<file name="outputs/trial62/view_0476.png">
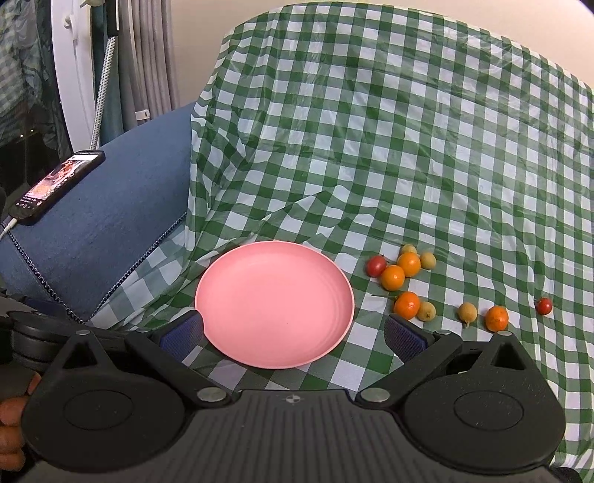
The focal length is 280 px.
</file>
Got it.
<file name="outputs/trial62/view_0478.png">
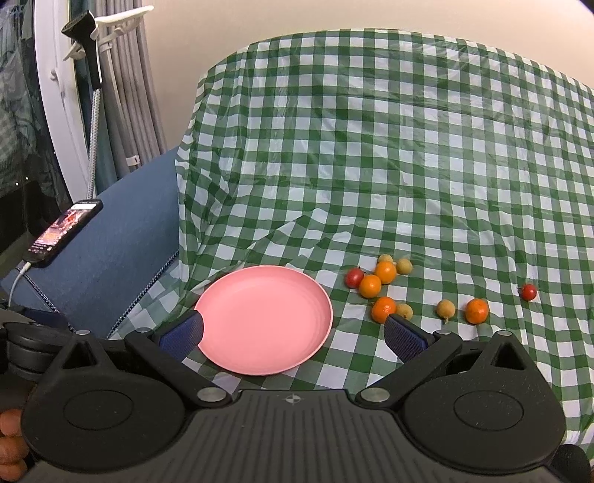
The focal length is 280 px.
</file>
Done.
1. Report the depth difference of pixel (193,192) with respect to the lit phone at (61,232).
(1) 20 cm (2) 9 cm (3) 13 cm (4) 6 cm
(1) 20 cm
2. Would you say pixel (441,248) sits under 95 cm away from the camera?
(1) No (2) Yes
(2) Yes
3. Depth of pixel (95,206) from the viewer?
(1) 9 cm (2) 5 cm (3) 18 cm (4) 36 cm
(4) 36 cm
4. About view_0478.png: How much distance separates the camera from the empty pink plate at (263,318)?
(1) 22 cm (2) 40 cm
(2) 40 cm
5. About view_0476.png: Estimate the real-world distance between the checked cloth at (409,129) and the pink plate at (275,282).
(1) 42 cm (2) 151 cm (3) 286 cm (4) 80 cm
(1) 42 cm
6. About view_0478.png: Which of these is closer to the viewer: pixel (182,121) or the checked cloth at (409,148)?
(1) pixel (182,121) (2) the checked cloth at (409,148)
(2) the checked cloth at (409,148)
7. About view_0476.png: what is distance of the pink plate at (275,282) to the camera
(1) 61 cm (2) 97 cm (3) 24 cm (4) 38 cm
(4) 38 cm
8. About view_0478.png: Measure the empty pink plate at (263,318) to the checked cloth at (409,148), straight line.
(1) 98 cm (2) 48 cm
(2) 48 cm
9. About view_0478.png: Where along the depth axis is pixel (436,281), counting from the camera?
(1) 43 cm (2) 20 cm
(1) 43 cm
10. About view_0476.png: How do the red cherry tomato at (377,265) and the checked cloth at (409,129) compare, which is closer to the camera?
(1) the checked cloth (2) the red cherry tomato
(2) the red cherry tomato
